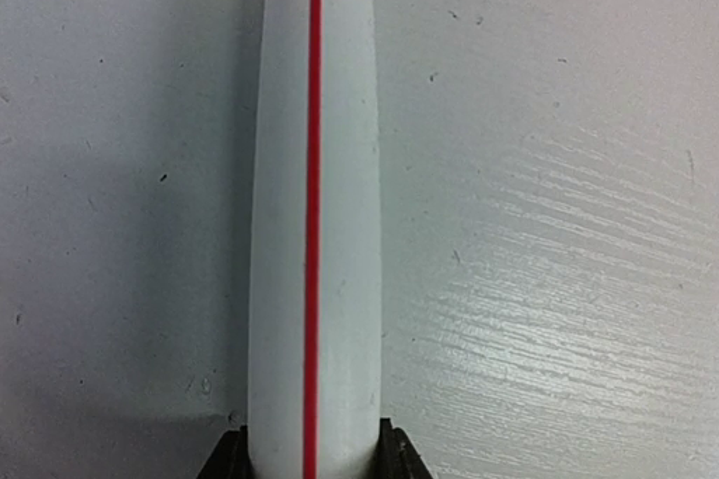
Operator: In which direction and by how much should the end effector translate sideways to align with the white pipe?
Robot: 0.5 cm to the right
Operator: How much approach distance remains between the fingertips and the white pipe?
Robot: 3.3 cm
